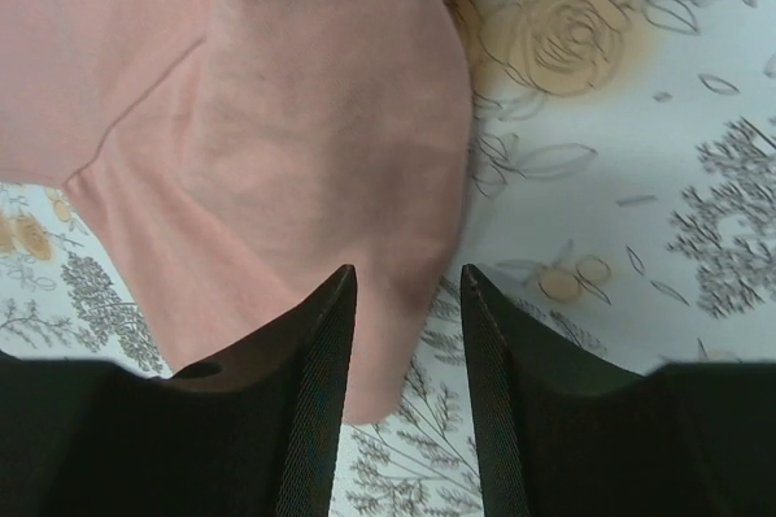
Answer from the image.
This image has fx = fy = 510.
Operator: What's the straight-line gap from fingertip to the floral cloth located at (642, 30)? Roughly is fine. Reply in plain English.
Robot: The gap is 9 centimetres.
